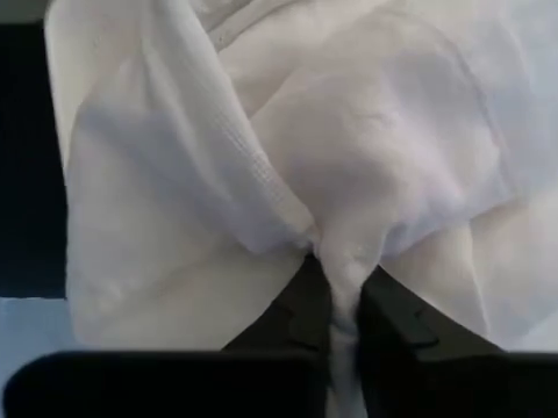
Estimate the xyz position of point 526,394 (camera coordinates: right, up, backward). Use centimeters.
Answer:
(2.3, -1.7, -3.3)

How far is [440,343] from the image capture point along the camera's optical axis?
5.6 cm

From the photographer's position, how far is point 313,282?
0.268ft

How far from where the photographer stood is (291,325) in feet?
0.207

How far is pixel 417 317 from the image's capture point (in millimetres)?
64

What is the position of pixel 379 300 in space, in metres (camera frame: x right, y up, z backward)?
(0.020, -0.018, -0.073)

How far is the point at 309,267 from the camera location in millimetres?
91

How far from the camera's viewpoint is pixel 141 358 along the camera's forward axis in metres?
0.034

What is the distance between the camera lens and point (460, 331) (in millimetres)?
59

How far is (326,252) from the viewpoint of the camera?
9.7 cm

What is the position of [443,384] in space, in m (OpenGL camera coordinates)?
(0.022, -0.024, -0.048)

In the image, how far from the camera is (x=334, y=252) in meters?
0.096
